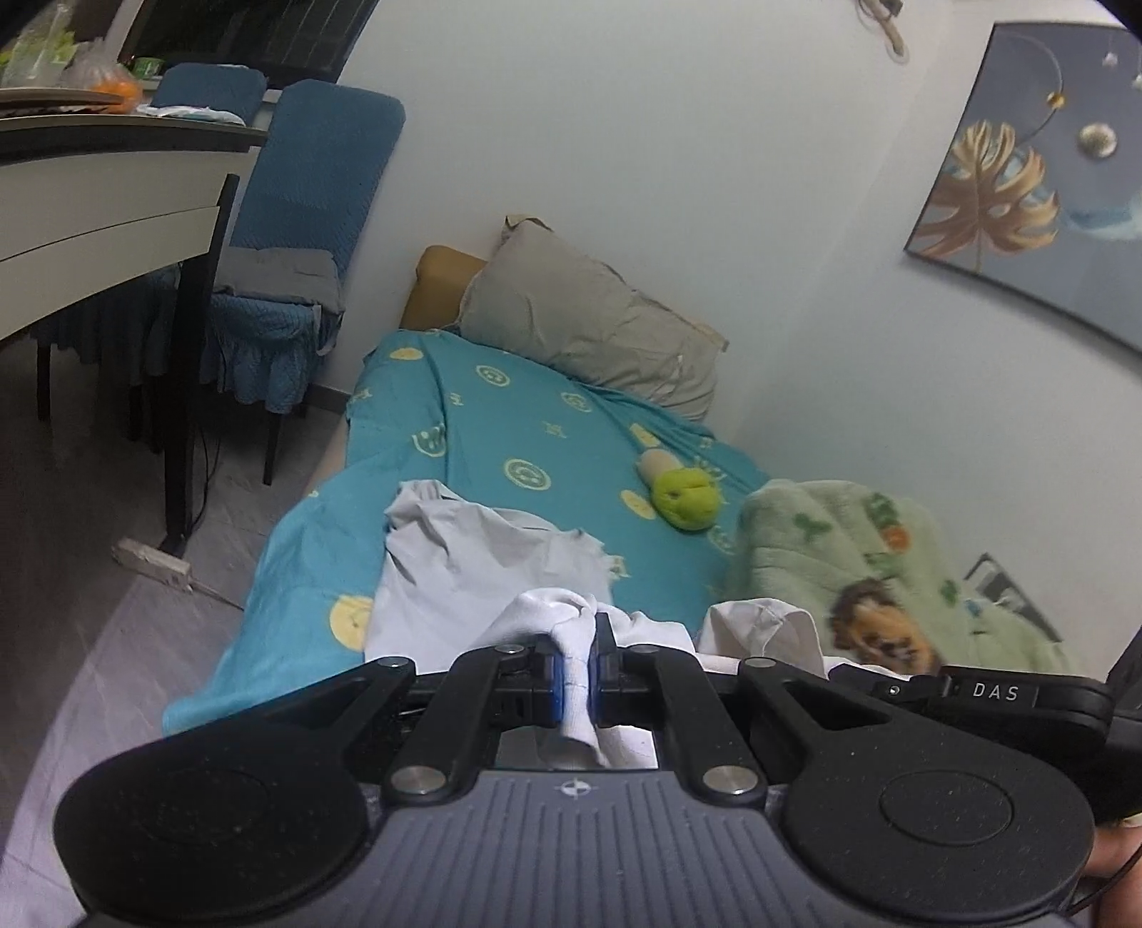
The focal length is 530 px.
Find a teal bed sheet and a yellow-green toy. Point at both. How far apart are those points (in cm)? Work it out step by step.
Teal bed sheet: pixel (489, 423), depth ≈ 90.6 cm
Yellow-green toy: pixel (684, 494), depth ≈ 91.3 cm
Difference in the image plane ≈ 35.8 cm
Depth difference = 91.3 - 90.6 = 0.7 cm
Distance = √(difference in the image plane² + depth difference²) = √(35.8² + 0.7²) = 35.8 cm
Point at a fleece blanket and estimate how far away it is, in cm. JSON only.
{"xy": [854, 555], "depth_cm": 55.7}
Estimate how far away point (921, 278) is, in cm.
111.4
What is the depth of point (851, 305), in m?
1.354
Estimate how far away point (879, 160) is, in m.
1.255
